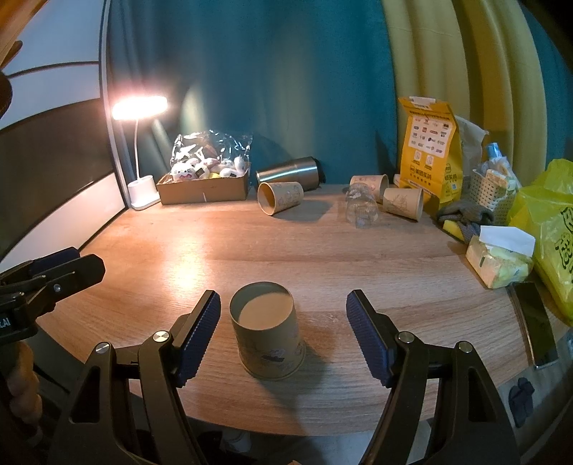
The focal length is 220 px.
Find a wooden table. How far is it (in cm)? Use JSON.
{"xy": [322, 250], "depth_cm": 35.4}
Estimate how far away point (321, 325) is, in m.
0.234
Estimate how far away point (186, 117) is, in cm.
52.0
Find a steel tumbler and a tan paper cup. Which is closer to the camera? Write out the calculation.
Steel tumbler: at (288, 174), depth: about 52.1 cm
Tan paper cup: at (268, 330), depth: about 14.9 cm
Compare the depths: 14.9 < 52.1
Closer: tan paper cup
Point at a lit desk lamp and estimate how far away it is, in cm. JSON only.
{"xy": [142, 189], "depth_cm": 55.4}
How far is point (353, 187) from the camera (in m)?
0.432
